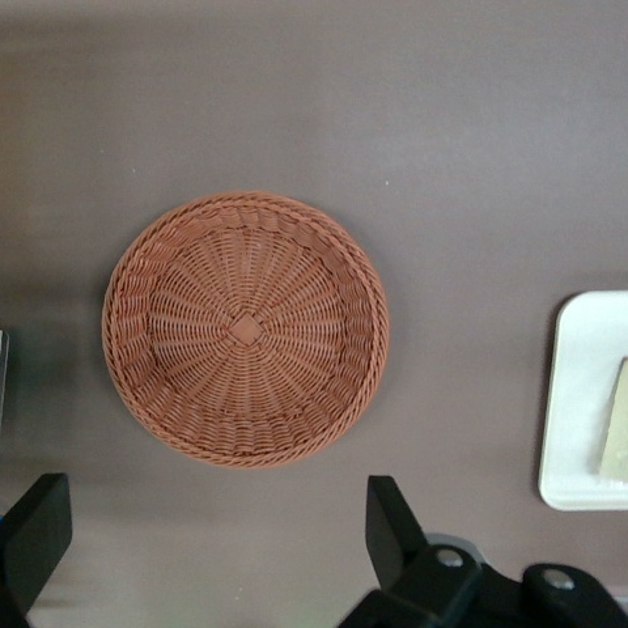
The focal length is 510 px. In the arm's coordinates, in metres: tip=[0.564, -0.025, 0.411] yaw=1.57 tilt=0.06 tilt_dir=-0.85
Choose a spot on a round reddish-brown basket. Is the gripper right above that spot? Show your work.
Round reddish-brown basket: pixel (246, 326)
Going straight down, the gripper lands at: (262, 294)
Error right in the image ≈ -0.018 m
Error up in the image ≈ -0.035 m
Image right, in the arm's axes = (cos(yaw), sin(yaw)) = (cos(1.57), sin(1.57)) = (0.001, 1.000)
Image up, in the arm's axes = (-sin(yaw), cos(yaw)) = (-1.000, 0.001)
Move = error right × image right + error up × image up = -0.018 × (0.001, 1.000) + (-0.035) × (-1.000, 0.001) = (0.035, -0.018) m
New position = tip + move = (0.564, -0.025) + (0.035, -0.018) = (0.599, -0.043) m
Distance to move = √(0.035² + (-0.018)²) = 0.039 m
Lined up (within 0.02 m)? 0.039 ≥ 0.02, so no
